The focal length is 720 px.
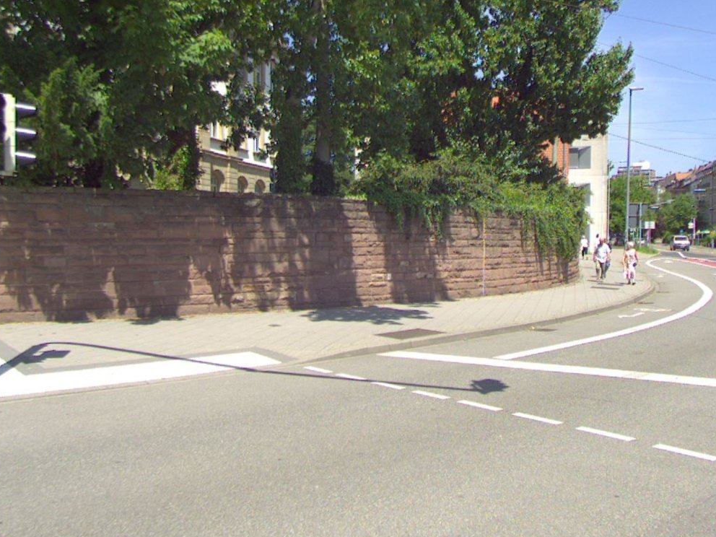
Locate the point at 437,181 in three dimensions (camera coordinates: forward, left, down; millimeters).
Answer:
(19599, -2169, -2297)

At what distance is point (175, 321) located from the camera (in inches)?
502

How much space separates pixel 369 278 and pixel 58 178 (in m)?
6.83

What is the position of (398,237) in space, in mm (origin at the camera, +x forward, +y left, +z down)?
(16807, -955, -715)

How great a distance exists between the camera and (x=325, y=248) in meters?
15.5

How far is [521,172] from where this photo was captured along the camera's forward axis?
28.3 m

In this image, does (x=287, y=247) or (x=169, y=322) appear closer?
(x=169, y=322)

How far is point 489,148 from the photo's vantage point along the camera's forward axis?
28755mm

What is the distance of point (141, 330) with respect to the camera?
11.8 m

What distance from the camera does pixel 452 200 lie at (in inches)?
709

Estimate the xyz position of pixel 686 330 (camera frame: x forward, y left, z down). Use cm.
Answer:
(1301, -592, 107)

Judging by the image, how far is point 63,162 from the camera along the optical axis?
45.7ft

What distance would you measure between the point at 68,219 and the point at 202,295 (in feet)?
9.26

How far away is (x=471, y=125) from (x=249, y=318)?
63.2 feet

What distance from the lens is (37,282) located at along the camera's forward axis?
1264cm

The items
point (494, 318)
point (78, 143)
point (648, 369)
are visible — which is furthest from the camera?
point (494, 318)

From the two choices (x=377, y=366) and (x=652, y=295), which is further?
(x=652, y=295)

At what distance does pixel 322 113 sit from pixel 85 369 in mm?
8297

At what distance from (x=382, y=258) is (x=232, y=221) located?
12.6 ft

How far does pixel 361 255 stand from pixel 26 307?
6950mm

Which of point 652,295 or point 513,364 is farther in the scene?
point 652,295

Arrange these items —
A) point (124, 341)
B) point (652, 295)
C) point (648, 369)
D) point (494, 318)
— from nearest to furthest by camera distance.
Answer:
point (648, 369) < point (124, 341) < point (494, 318) < point (652, 295)

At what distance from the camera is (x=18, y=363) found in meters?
9.05
